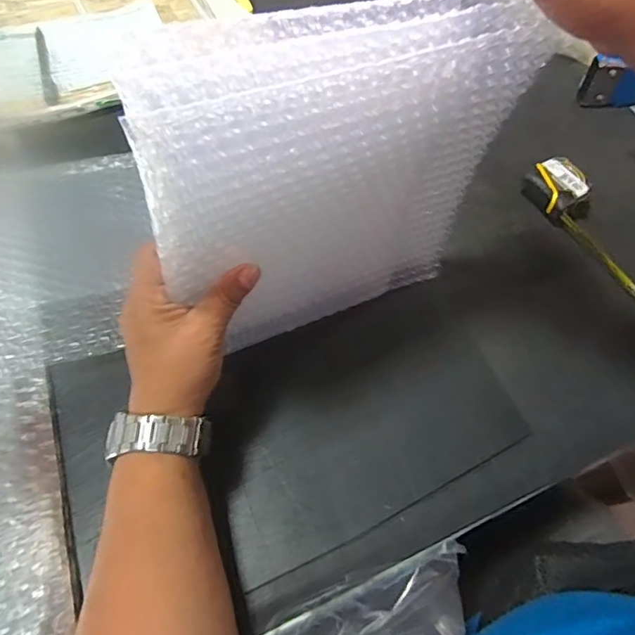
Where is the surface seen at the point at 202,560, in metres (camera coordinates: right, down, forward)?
(-0.063, 0.131, 0.306)

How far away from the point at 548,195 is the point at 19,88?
1.941 feet

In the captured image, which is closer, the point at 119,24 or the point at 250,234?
the point at 250,234

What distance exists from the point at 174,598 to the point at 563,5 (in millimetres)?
340

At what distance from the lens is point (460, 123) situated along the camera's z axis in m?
0.292

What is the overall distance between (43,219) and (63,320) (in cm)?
11.2

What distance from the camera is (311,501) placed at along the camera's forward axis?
372mm

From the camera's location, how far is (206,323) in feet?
1.017

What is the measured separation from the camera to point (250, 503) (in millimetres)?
369

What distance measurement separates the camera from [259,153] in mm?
218

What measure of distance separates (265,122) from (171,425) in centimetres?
18.6

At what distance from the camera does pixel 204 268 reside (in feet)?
0.977

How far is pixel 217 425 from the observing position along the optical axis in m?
0.383

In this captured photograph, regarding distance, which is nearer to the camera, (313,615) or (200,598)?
(200,598)

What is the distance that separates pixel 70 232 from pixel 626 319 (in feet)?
1.655

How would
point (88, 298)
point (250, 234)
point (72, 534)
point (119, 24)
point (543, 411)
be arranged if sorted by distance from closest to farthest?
point (250, 234) < point (72, 534) < point (543, 411) < point (88, 298) < point (119, 24)

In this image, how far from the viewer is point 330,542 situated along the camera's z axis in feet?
1.183

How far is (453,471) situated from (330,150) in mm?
251

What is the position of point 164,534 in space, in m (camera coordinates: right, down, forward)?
(-0.082, 0.114, 0.297)

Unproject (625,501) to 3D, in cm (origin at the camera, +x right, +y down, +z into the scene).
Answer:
(38.4, 22.2, 64.6)

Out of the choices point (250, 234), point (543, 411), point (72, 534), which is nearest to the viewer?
point (250, 234)

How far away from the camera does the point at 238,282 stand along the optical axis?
1.022 feet

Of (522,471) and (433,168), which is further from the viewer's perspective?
(522,471)
